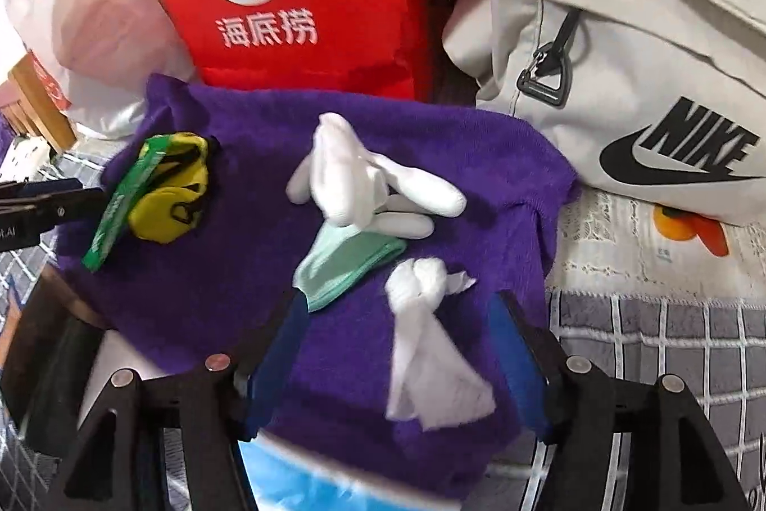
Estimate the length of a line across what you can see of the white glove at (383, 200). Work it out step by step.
Physical size ≈ 8.3 cm
Opposite edges: (309, 154), (432, 230)
Size in pixels = √((432 − 309)² + (230 − 154)²) = 145 px
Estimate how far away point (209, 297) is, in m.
0.192
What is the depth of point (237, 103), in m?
0.272
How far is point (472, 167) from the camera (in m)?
0.220
